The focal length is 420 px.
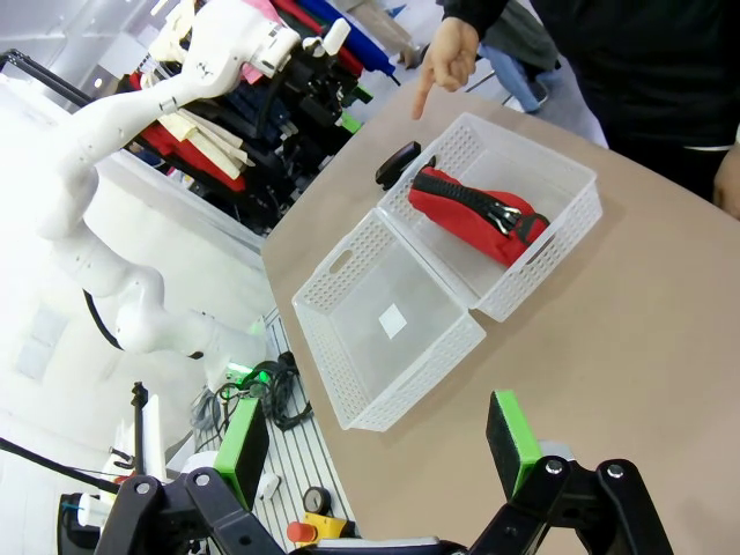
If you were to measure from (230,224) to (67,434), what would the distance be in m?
1.712

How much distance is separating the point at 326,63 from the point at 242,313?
178.6 centimetres

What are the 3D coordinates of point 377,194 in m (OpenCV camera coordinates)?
(0.015, -0.179, 0.817)

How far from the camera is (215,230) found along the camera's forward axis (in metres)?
2.132

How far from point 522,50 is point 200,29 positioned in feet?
5.441

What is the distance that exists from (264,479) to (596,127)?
1871mm

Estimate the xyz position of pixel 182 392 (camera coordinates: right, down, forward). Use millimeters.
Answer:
(-1160, 661, 2360)

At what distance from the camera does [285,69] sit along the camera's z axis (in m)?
0.588

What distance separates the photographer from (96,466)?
2.208 meters

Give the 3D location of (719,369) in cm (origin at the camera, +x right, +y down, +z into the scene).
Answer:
(33.5, 8.0, 29.6)

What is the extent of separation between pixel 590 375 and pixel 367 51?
1862 millimetres

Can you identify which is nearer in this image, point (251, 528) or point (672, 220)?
point (251, 528)

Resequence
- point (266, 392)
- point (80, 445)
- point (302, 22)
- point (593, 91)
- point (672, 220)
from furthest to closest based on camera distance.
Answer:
point (80, 445) > point (302, 22) > point (266, 392) > point (593, 91) > point (672, 220)

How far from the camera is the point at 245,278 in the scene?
2.120m

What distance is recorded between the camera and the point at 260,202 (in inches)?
108.17

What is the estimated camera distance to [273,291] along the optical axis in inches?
36.00

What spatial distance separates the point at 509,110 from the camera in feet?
2.191

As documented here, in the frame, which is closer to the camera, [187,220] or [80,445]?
[187,220]

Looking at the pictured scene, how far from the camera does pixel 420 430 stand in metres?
0.509

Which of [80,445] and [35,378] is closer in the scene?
[35,378]

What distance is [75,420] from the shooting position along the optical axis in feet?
6.698

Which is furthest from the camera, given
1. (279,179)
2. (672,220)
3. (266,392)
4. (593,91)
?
(279,179)

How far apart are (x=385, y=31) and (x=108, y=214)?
254.2cm
